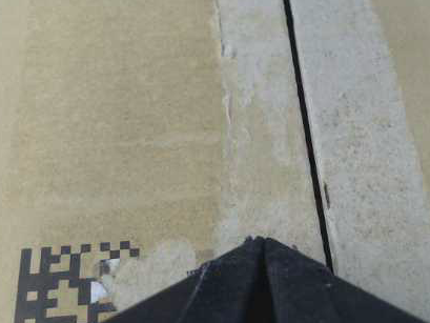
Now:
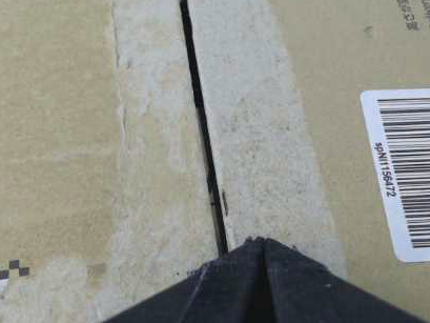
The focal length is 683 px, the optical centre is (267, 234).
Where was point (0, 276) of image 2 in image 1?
[111, 255]
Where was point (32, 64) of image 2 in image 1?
[139, 50]
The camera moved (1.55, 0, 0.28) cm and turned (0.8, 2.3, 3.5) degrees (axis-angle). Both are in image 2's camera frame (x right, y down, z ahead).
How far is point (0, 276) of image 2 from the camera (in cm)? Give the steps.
Same point in image 1: (111, 255)
Lens distortion: small
With the camera's turn undone = (111, 255) rotated by (-0.8, -2.3, -3.5) degrees = (84, 275)
Shift in x = 84 − 0 = 84 px
Pixels from centre = 84 − 267 = -183 px
Depth = (focal length × move right − pixels from centre × move ahead) ÷ shift = (683 × 1.55 − (-183) × 0.28) ÷ 84 = (1058.65 − (-51.24)) ÷ 84 = 1109.89 ÷ 84 = 13.2 cm
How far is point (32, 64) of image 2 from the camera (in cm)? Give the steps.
Same point in image 1: (139, 50)
Lens distortion: small
With the camera's turn undone = (139, 50) rotated by (-0.8, -2.3, -3.5) degrees = (100, 68)
Shift in x = 100 − 32 = 68 px
Pixels from centre = 100 − 267 = -167 px
Depth = (focal length × move right − pixels from centre × move ahead) ÷ shift = (683 × 1.55 − (-167) × 0.28) ÷ 68 = (1058.65 − (-46.76)) ÷ 68 = 1105.41 ÷ 68 = 16.3 cm
